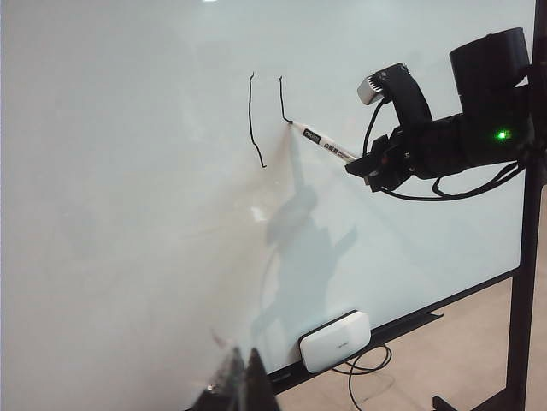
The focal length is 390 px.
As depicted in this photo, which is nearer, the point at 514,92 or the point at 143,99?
the point at 514,92

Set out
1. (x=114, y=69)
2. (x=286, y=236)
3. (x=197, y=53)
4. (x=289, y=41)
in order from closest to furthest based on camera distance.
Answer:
1. (x=114, y=69)
2. (x=197, y=53)
3. (x=289, y=41)
4. (x=286, y=236)

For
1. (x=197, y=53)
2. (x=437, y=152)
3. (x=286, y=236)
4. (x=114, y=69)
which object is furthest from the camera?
(x=286, y=236)

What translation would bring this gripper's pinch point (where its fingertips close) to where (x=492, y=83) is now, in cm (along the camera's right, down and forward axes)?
(19.2, -14.4, 24.2)

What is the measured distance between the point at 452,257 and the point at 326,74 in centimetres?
44.3

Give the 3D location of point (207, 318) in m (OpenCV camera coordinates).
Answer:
(-0.105, 0.159, 0.554)

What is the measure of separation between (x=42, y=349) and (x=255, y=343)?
0.28 metres

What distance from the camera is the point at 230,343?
1.896 feet

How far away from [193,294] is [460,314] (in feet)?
5.47

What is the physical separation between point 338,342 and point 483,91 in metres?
0.44

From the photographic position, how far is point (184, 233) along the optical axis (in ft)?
1.69

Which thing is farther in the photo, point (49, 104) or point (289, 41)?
point (289, 41)

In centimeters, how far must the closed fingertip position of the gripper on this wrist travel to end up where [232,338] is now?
51.2

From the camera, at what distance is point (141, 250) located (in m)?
0.49

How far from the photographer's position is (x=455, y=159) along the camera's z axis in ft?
1.26

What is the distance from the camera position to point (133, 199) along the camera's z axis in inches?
18.84

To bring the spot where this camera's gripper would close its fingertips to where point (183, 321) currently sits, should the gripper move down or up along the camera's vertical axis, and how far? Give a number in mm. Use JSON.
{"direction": "down", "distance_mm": 121}

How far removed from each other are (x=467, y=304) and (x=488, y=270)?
1.24 metres

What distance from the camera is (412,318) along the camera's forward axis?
2.401 ft

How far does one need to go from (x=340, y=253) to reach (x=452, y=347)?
50.24 inches

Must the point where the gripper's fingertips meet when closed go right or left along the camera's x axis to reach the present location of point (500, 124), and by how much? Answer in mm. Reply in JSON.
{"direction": "right", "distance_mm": 202}

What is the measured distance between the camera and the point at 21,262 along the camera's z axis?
1.441 ft

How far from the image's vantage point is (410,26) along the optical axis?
0.60m

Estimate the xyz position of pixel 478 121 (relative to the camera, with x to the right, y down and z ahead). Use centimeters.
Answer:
(17.9, -7.7, 35.4)

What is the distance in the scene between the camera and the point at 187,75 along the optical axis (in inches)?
18.70

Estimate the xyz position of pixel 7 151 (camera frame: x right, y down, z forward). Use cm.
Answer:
(-28.9, -5.8, 41.2)

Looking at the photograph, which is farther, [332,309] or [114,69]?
[332,309]
